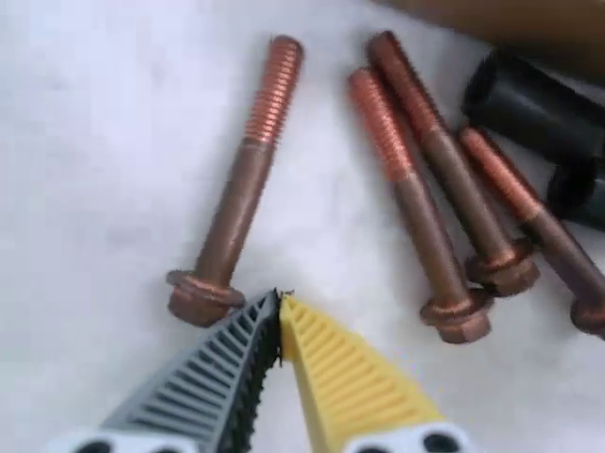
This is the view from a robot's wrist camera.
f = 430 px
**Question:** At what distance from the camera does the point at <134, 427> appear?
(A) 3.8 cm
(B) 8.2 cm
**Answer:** B

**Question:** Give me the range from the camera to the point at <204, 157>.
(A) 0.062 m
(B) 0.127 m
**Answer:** B

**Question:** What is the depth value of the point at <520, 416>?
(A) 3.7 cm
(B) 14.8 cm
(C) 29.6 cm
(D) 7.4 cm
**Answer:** B

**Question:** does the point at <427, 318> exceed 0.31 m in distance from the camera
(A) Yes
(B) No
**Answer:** B

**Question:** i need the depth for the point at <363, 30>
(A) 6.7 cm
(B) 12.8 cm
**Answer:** B

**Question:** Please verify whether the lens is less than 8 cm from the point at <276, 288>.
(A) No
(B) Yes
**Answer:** A

